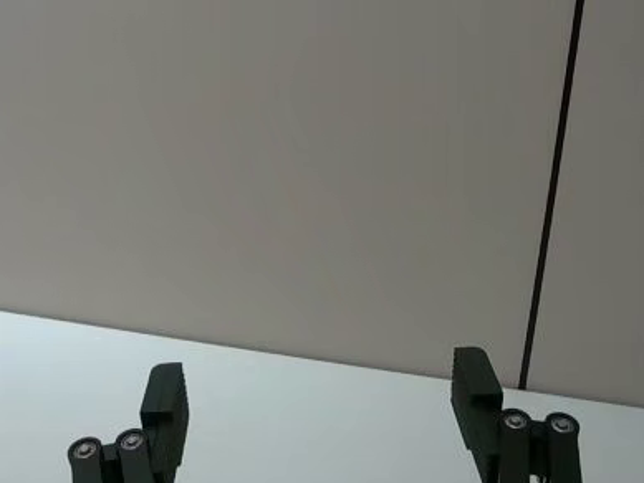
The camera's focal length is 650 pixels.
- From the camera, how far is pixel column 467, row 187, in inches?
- It's 14.7 in away.
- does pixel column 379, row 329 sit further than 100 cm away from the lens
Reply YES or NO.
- NO
